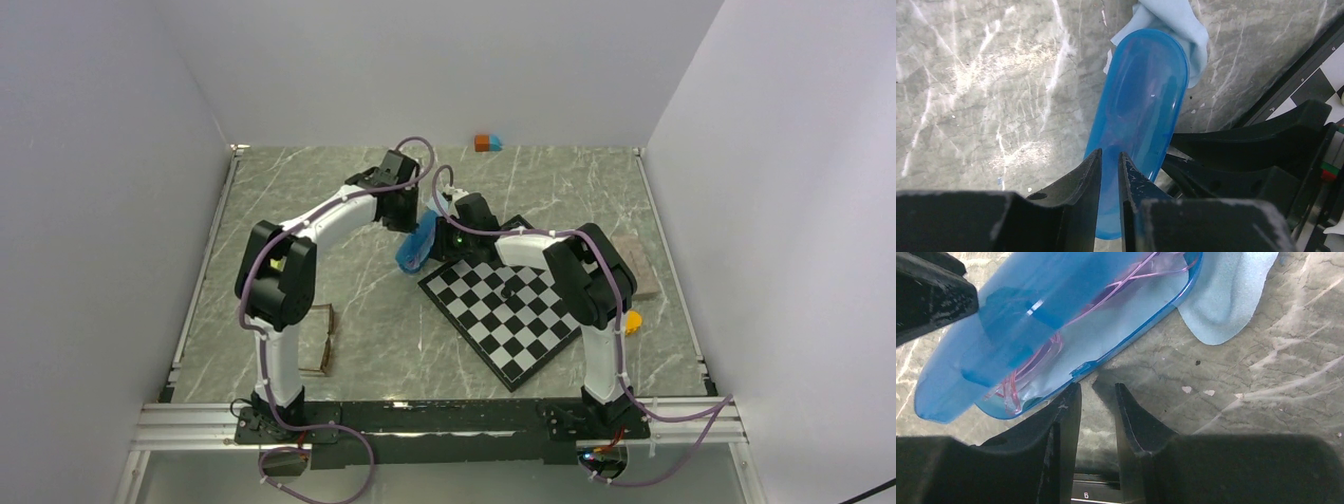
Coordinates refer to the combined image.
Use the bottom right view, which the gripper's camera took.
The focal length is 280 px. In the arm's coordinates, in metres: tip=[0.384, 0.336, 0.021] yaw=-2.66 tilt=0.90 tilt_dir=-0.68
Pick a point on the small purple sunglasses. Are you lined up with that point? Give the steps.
Small purple sunglasses: pixel (1042, 361)
Going straight down, the gripper lands at: (1104, 385)
Gap right in the image ≈ -0.032 m
Gap up in the image ≈ 0.014 m
Image right, in the arm's axes = (cos(yaw), sin(yaw)) = (cos(-2.66), sin(-2.66)) = (-0.886, -0.463)
Image up, in the arm's axes = (-sin(yaw), cos(yaw)) = (0.463, -0.886)
Move = gap right × image right + gap up × image up = -0.032 × (-0.886, -0.463) + 0.014 × (0.463, -0.886) = (0.035, 0.002) m
New position = tip + move = (0.384, 0.336) + (0.035, 0.002) = (0.419, 0.338) m
Distance to move = √(0.035² + 0.002²) = 0.035 m
Lined up (within 0.02 m)? 0.035 ≥ 0.02, so no
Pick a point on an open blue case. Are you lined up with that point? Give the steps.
Open blue case: pixel (1137, 323)
Going straight down, the gripper lands at: (1104, 385)
Gap right in the image ≈ 0.023 m
Gap up in the image ≈ 0.034 m
Image right, in the arm's axes = (cos(yaw), sin(yaw)) = (cos(-2.66), sin(-2.66)) = (-0.886, -0.463)
Image up, in the arm's axes = (-sin(yaw), cos(yaw)) = (0.463, -0.886)
Move = gap right × image right + gap up × image up = 0.023 × (-0.886, -0.463) + 0.034 × (0.463, -0.886) = (-0.005, -0.041) m
New position = tip + move = (0.384, 0.336) + (-0.005, -0.041) = (0.379, 0.295) m
Distance to move = √((-0.005)² + (-0.041)²) = 0.041 m
Lined up (within 0.02 m)? 0.041 ≥ 0.02, so no
